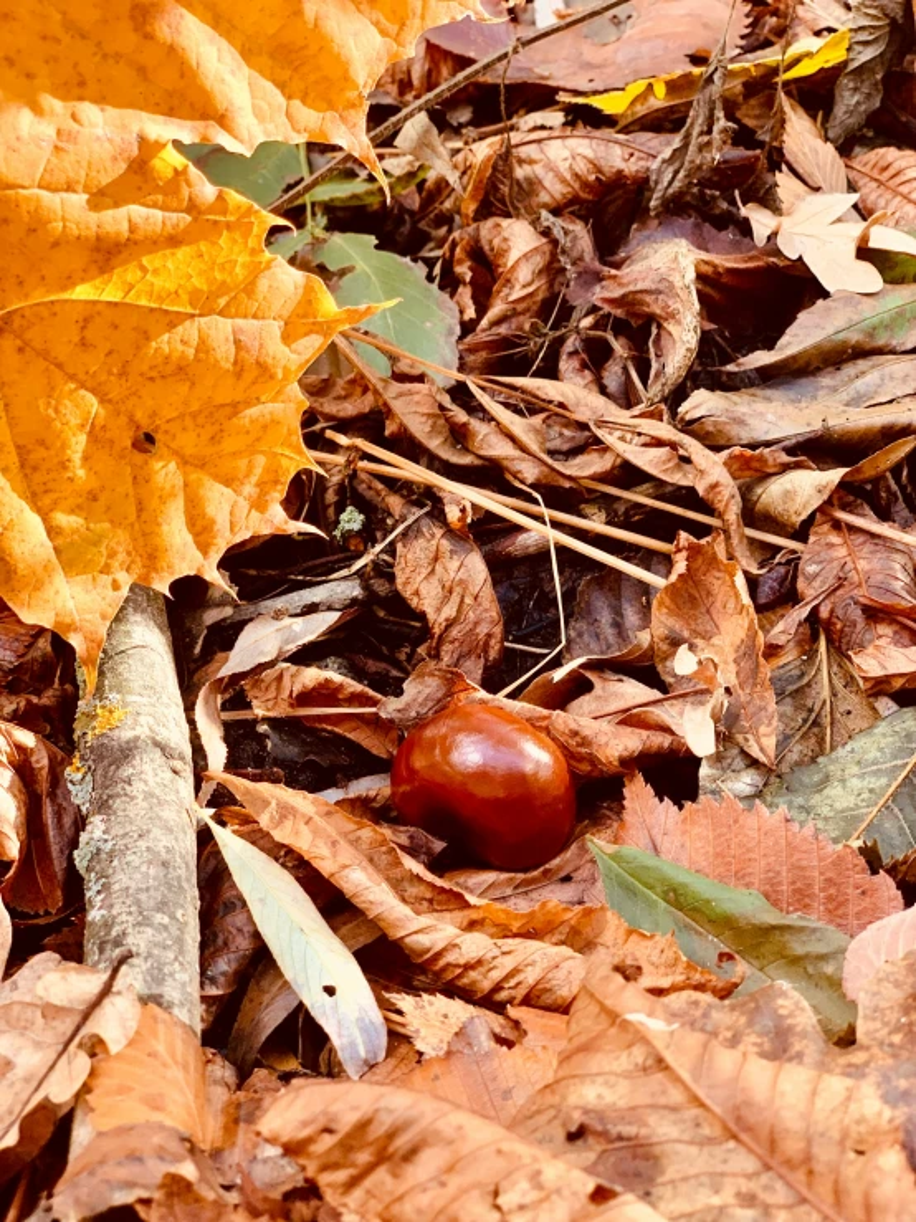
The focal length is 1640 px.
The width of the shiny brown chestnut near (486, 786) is 34 mm.
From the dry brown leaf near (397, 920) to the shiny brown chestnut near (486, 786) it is 31 mm.
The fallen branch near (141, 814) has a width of 18 mm.
